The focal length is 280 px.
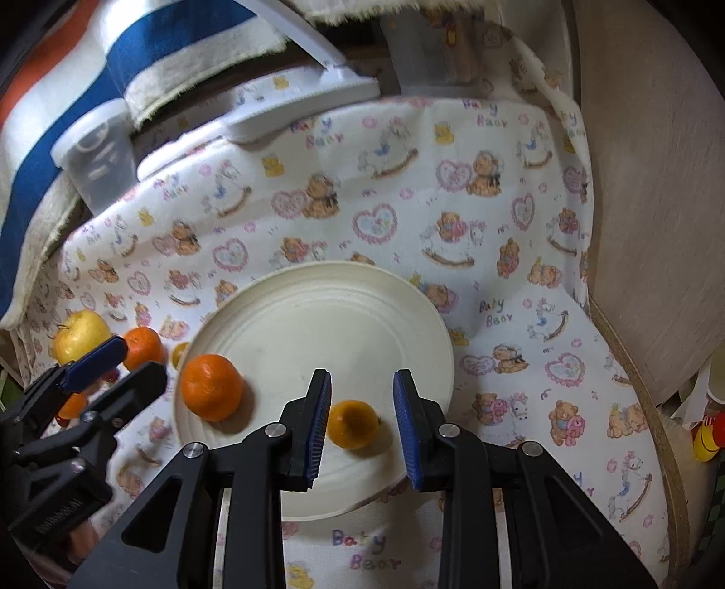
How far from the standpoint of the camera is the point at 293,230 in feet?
0.728

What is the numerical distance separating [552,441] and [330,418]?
0.469 feet

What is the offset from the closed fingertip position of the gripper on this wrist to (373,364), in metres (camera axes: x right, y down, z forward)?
(0.006, 0.003, 0.056)

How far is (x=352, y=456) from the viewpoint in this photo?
14.3 cm

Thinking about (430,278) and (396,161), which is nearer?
(396,161)

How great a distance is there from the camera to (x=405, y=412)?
9.3 cm

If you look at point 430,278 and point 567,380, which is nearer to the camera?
point 567,380

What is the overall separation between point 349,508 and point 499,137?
26.4 cm

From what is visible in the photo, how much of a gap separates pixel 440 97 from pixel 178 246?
0.870 ft

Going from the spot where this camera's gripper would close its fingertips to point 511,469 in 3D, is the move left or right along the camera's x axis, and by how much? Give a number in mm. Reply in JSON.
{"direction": "right", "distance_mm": 43}

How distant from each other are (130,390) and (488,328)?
25.6 centimetres

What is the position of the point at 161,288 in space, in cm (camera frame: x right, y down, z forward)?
(-22.0, -1.9, 24.6)

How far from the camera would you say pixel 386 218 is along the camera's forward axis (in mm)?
217

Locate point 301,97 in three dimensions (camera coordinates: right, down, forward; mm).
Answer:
(-44, -150, 155)

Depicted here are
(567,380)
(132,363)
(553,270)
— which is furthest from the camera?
(553,270)

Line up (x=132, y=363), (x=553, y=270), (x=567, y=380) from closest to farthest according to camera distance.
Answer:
(x=567, y=380)
(x=132, y=363)
(x=553, y=270)

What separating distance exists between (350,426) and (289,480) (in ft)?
0.240

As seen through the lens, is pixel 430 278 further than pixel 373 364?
Yes

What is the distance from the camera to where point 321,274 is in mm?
234

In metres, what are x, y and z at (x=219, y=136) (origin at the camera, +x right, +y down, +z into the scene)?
(-0.135, -0.160, 0.202)

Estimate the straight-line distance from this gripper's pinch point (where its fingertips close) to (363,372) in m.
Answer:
0.054

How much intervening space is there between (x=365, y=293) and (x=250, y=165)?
13.7cm

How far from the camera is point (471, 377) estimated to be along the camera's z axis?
0.185 m

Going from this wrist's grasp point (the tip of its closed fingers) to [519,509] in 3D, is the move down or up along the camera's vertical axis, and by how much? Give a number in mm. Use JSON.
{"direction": "down", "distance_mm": 19}

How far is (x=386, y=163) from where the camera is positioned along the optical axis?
7.55 inches

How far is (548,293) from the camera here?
0.753ft

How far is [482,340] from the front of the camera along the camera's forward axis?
8.61 inches
